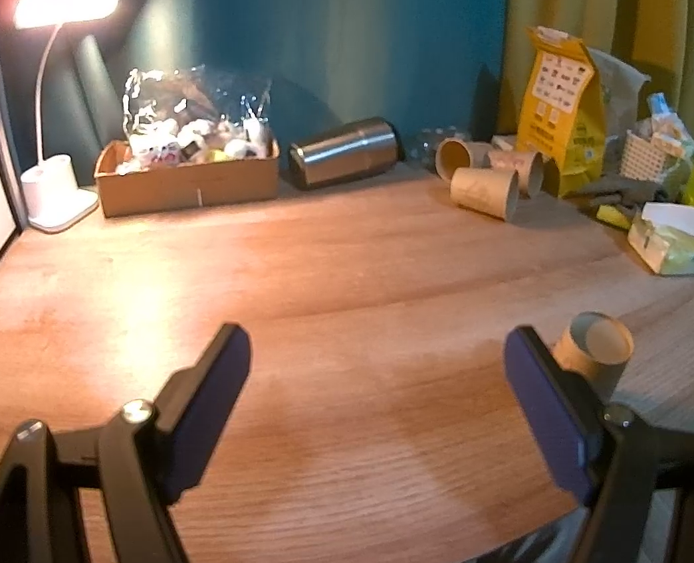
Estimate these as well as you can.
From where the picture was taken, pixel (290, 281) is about 417 millimeters away.
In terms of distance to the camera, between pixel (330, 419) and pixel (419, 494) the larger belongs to pixel (330, 419).
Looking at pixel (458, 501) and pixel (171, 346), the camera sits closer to pixel (458, 501).
